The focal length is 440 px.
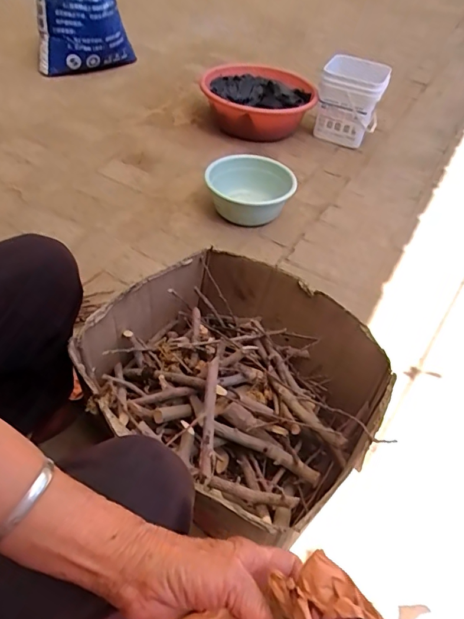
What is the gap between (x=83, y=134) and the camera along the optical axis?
1647 mm

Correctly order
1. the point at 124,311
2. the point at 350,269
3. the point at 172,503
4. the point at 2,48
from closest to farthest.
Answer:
the point at 172,503, the point at 124,311, the point at 350,269, the point at 2,48

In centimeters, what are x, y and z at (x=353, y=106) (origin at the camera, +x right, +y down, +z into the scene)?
(44.6, -74.3, 160.7)

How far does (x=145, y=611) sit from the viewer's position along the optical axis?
28.8 centimetres

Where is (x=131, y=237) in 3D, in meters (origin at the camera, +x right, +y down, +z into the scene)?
(-0.284, -0.204, 1.241)

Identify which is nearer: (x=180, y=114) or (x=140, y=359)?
(x=140, y=359)

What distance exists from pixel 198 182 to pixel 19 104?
86.7cm

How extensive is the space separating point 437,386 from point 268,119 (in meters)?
1.033

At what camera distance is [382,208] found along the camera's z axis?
4.890 ft

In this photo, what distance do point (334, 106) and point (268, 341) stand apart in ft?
3.883

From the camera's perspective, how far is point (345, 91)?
1582mm

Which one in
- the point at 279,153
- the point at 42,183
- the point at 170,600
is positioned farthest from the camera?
the point at 279,153

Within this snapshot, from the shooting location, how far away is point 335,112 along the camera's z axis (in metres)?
1.666

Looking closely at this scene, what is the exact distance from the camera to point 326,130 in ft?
5.695

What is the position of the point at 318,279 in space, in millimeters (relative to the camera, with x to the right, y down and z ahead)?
(235, -81, 1196)

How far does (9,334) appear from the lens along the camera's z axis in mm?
486

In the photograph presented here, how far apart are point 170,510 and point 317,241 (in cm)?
110.1

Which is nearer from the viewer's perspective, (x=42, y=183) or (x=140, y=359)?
(x=140, y=359)

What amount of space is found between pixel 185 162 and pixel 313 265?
64.5 cm

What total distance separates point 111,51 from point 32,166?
80.9 cm

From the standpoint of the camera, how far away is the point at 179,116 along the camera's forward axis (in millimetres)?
1760

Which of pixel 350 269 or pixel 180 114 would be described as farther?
pixel 180 114

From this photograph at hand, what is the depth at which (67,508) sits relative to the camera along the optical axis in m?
0.297
